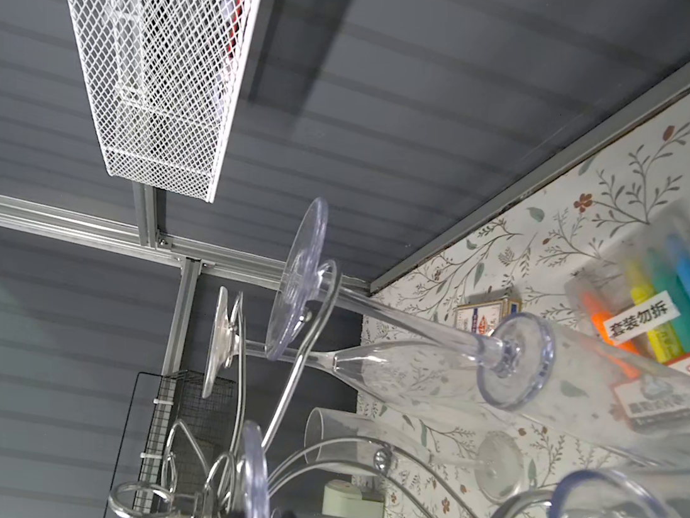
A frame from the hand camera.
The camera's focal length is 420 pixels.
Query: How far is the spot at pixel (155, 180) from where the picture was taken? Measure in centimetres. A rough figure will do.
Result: Close to 39 centimetres.
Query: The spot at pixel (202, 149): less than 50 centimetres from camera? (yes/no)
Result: yes
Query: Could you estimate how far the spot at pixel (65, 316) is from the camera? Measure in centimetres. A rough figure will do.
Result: Around 71 centimetres.
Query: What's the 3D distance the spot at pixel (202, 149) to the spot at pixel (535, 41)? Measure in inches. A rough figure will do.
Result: Estimated: 12 inches.
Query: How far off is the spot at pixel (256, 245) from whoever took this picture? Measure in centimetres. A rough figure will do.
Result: Depth: 83 centimetres.
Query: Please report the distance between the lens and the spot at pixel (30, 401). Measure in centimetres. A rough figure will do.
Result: Looks like 64 centimetres.
